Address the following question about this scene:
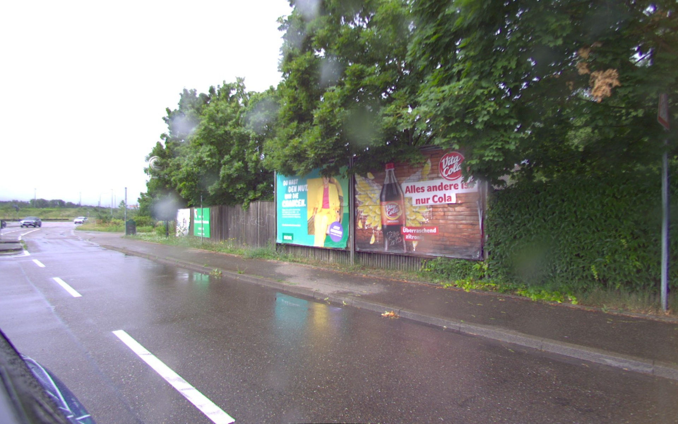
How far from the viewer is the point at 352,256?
1012 cm

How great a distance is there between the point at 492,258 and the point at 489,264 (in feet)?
0.47

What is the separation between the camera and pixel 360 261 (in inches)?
377

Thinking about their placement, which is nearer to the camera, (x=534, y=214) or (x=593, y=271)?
(x=593, y=271)

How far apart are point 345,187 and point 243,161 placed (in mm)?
6603

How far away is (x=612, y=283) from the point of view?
5.83 meters

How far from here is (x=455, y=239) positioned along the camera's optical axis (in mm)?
7812

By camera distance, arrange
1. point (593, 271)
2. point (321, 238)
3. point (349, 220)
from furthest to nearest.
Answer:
point (321, 238) → point (349, 220) → point (593, 271)

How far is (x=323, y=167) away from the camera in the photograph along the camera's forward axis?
839 centimetres

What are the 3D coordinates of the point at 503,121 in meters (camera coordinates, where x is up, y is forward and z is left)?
(1.16, 4.67, -2.25)

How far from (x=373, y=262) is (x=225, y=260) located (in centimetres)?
534

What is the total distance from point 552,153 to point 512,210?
1.22 meters

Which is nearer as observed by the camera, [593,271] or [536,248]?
[593,271]

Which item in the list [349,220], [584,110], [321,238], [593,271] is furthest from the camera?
[321,238]

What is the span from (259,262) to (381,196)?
180 inches

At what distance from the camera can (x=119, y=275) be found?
950 cm

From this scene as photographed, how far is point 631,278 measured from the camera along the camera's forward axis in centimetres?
569

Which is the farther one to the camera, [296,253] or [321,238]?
[296,253]

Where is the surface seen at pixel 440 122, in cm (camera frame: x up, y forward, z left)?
(119, 490, -149)

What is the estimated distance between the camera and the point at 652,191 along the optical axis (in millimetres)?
5560

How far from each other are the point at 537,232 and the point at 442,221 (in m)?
1.98

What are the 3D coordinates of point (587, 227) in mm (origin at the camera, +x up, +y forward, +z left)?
(-271, 6095, -4388)

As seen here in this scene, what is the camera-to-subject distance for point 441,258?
8.04 m
